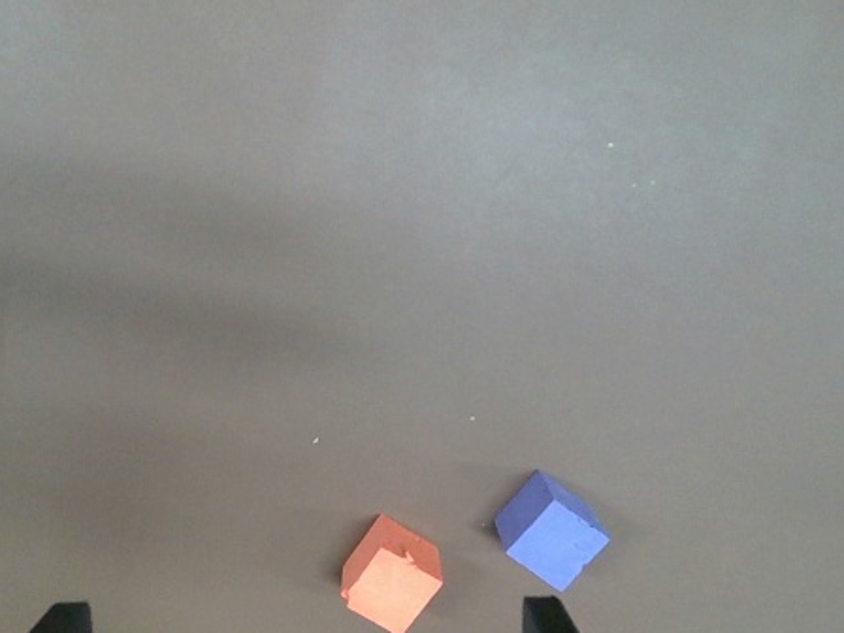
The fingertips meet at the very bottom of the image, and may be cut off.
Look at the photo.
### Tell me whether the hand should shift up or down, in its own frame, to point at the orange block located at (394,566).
down

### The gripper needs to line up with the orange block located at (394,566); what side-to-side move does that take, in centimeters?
4.3 cm to the right

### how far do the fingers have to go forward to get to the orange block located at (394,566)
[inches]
around 15.5 in

